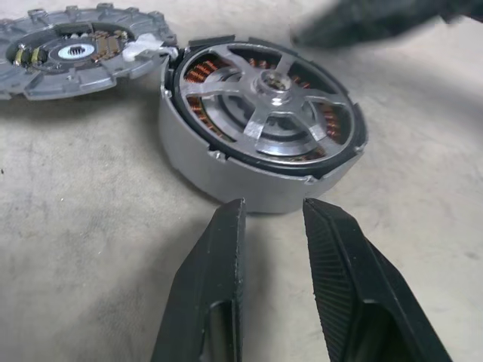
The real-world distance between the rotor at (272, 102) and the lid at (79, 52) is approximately 0.086 meters.
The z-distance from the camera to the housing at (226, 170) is 0.100 meters.
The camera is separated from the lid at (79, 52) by 0.127 meters.
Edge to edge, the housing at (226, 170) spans 0.083 meters.
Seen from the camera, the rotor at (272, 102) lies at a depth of 0.117 meters.
